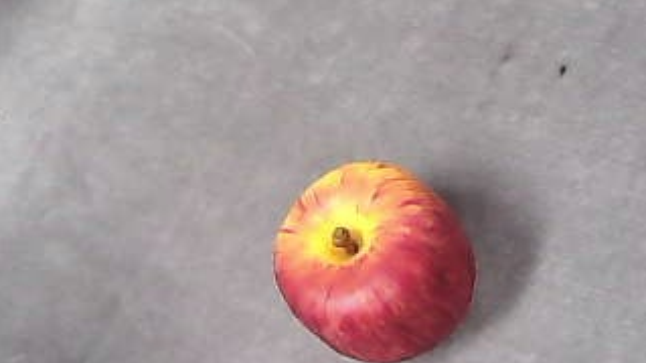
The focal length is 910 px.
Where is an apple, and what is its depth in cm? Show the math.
Pixel: (375, 260)
Opposite edges: (304, 192), (449, 337)
Span in pixels = sqrt((449 - 304)^2 + (337 - 192)^2) = 205 px
Physical span ≈ 7.4 cm
Distance from the camera = focal length * physical span / span in pixels = 910 * 7.4 / 205 = 32.8 cm
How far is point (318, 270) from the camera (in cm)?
32.7
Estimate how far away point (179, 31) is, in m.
0.48
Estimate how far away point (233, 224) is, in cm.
42.3
